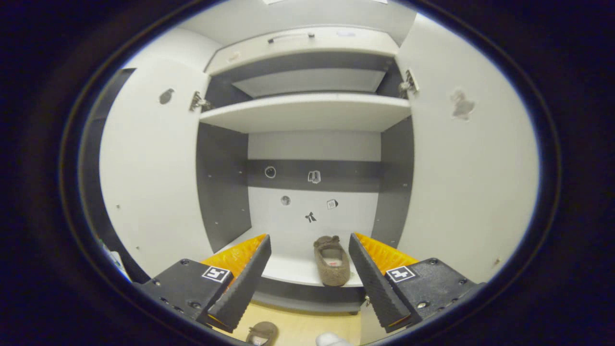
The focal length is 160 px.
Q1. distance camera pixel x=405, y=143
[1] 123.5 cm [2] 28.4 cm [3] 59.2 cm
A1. [2] 28.4 cm

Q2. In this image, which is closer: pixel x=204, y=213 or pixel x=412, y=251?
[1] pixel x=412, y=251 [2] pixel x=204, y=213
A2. [1] pixel x=412, y=251

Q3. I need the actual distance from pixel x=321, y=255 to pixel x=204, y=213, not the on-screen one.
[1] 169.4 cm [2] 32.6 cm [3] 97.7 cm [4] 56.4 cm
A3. [2] 32.6 cm

